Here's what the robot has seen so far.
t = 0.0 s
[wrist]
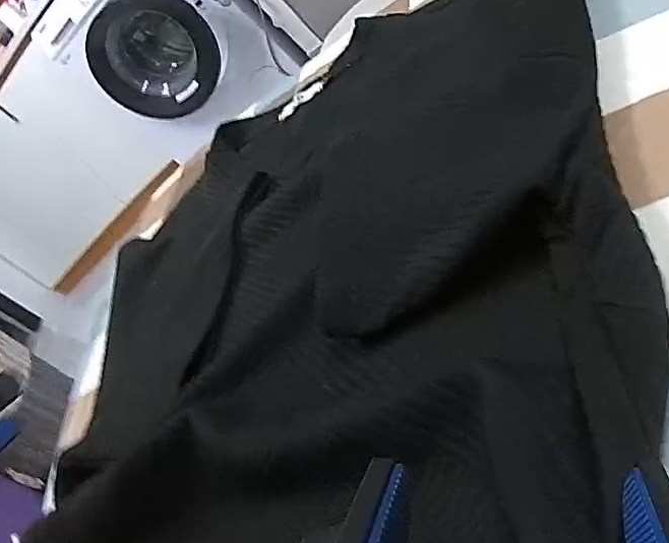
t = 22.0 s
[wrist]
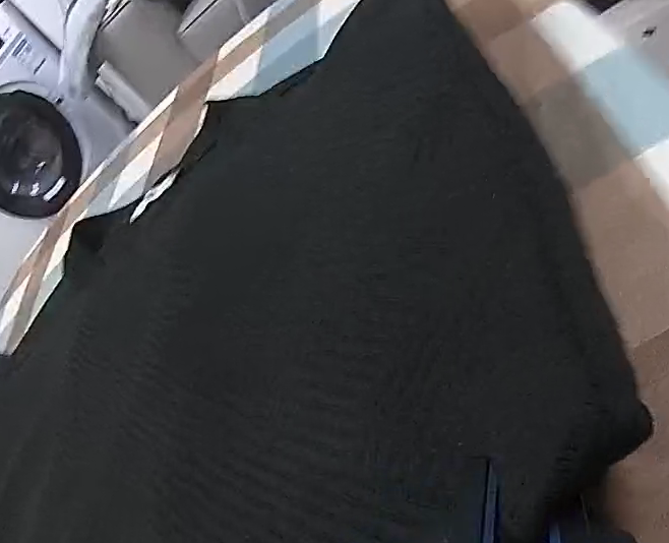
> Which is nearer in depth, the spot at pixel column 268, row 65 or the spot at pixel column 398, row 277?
The spot at pixel column 398, row 277 is in front.
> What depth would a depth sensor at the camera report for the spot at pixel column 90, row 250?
0.506 meters or so.
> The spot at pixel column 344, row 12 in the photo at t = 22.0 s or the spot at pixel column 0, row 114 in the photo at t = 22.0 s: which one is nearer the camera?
the spot at pixel column 344, row 12 in the photo at t = 22.0 s
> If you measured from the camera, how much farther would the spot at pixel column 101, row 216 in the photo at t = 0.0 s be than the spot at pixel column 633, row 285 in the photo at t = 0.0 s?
It's 2.647 meters deeper.
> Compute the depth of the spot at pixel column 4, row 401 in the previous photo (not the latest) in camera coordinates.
Roughly 0.284 meters from the viewpoint.
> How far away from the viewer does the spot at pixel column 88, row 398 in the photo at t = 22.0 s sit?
The camera is 0.344 meters from the spot at pixel column 88, row 398 in the photo at t = 22.0 s.
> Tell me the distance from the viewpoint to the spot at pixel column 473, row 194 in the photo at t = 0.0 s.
Somewhere near 0.268 meters.
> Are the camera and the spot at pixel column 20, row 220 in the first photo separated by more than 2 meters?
Yes
